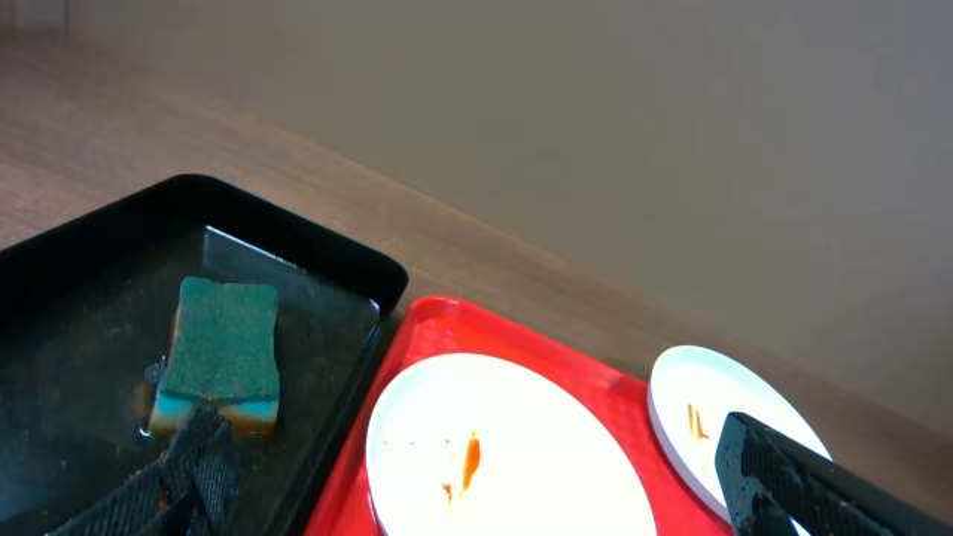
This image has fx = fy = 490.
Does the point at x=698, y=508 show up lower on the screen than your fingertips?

Yes

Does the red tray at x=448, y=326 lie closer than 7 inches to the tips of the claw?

No

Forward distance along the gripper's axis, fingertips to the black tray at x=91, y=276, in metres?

0.189 metres

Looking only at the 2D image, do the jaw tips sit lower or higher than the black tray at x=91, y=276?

Lower

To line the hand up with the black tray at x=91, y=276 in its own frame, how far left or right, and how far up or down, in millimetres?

Left: 236 millimetres, down: 60 millimetres

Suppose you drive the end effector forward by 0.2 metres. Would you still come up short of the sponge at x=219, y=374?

No

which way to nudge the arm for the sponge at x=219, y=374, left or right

Left

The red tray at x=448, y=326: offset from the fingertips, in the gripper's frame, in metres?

Left: 0.024 metres, down: 0.152 metres, forward: 0.275 metres

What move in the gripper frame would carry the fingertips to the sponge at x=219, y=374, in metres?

Left: 0.132 metres, down: 0.085 metres, forward: 0.127 metres

